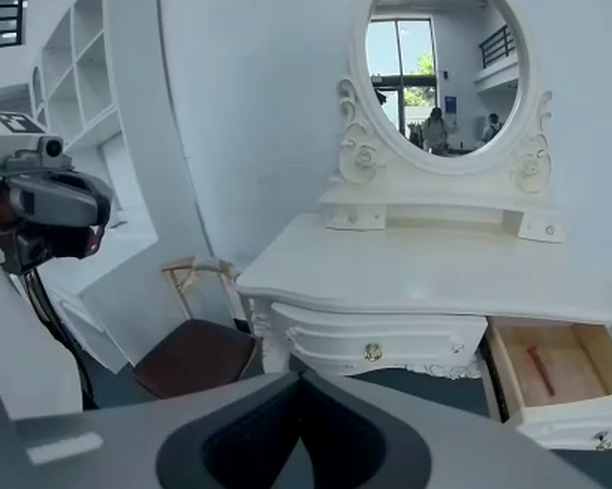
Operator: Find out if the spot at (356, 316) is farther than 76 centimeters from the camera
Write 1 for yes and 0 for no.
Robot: 0
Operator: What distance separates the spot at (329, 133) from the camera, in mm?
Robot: ~699 millimeters
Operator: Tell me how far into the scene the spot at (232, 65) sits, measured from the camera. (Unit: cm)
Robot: ~68.7 centimeters
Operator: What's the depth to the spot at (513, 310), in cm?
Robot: ~30.0 centimeters
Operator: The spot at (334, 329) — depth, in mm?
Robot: ~399 millimeters
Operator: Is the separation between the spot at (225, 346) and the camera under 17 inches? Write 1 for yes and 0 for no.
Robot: 0
